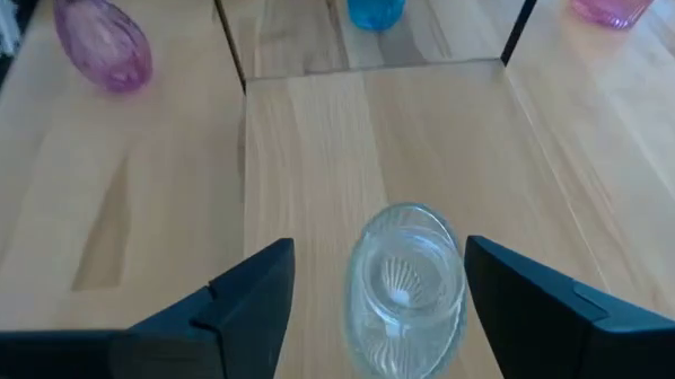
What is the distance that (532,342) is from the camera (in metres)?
0.073

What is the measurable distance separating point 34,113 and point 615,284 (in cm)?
47.3

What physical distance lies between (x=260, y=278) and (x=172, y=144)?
26.0cm

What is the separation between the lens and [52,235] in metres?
0.264

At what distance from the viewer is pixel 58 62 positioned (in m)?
0.355

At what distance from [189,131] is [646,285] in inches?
13.98

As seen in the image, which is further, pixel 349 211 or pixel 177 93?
pixel 177 93

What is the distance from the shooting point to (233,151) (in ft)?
0.978

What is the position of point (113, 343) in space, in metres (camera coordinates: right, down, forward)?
(-0.022, 0.015, 0.036)

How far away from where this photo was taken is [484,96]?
0.262 meters

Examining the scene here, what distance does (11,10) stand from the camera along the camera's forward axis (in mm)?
367

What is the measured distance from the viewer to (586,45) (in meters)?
0.356

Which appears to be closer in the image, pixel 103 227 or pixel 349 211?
pixel 349 211

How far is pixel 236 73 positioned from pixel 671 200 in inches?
14.61

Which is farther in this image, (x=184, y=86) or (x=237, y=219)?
(x=184, y=86)

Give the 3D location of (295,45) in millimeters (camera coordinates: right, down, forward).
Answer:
(-41, -141, 361)

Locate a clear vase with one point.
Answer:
(405,291)

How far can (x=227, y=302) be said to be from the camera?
2.64 inches
